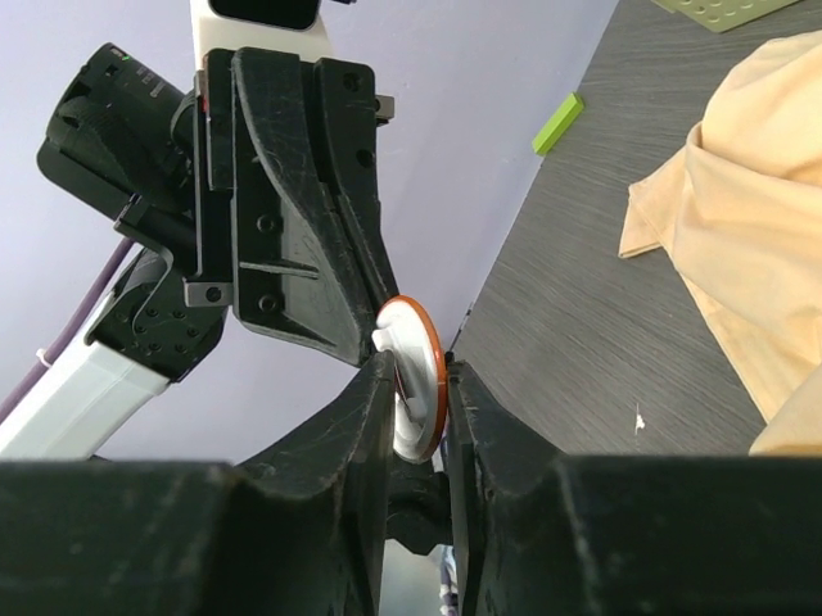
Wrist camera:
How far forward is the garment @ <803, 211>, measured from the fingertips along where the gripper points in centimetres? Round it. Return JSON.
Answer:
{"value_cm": 15}
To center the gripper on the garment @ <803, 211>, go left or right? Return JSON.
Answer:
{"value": "right"}
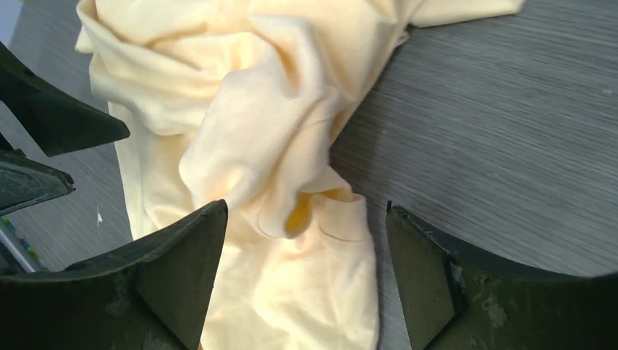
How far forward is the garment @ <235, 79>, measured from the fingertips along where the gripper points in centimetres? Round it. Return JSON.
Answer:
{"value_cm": 7}
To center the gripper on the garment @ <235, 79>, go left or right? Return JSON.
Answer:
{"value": "left"}
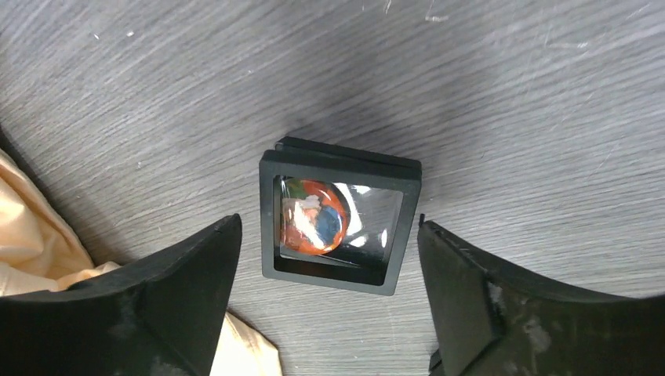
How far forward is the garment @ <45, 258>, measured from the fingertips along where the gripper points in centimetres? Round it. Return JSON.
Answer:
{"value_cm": 3}
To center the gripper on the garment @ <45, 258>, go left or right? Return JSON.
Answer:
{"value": "left"}
